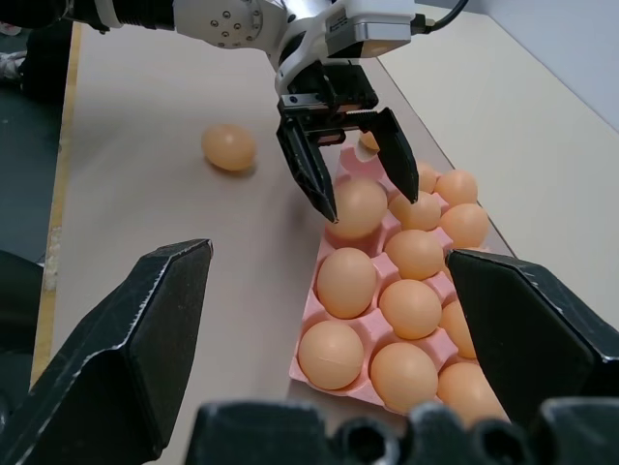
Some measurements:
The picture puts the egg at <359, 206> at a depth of 276 mm.
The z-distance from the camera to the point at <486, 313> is 85 mm.
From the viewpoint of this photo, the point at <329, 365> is 211 mm away.
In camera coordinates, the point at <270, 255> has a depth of 299 mm.
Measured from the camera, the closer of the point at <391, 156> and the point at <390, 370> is the point at <390, 370>.
